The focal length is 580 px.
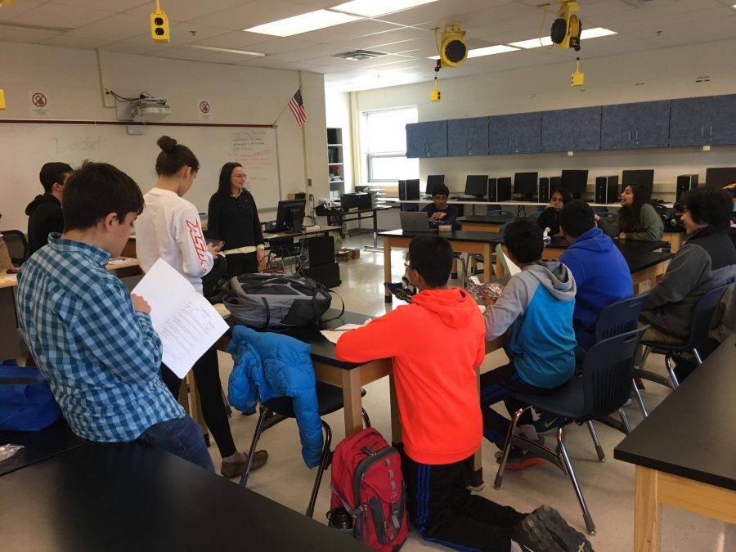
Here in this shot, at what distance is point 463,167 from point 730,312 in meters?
7.73

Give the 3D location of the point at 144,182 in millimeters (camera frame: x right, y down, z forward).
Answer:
(-2680, -1117, 6984)

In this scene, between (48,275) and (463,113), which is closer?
(48,275)

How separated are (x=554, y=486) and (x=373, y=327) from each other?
1225 mm

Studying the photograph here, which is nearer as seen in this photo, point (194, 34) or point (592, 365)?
point (592, 365)

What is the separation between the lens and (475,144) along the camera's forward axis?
9648 mm

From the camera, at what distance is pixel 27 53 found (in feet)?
19.3

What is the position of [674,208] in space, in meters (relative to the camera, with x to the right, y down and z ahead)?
(3.49, -0.77, 6.64)

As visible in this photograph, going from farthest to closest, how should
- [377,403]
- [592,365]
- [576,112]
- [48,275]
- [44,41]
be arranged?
[576,112], [44,41], [377,403], [592,365], [48,275]

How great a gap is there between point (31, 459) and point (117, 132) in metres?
6.04

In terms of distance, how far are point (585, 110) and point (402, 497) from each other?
7693 mm

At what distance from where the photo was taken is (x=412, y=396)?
204cm

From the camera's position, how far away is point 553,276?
2.44m

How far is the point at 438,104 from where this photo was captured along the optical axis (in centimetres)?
1025

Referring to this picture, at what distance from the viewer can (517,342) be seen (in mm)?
2512

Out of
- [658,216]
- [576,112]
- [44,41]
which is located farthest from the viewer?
[576,112]

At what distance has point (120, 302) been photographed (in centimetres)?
133

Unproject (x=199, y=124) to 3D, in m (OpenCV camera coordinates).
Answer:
(-2.16, -1.94, 7.46)

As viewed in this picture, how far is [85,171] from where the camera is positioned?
4.53 ft

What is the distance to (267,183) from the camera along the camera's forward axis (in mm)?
8367

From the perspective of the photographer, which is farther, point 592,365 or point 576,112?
point 576,112

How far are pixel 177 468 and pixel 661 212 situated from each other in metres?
6.50

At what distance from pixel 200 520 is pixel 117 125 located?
6515mm
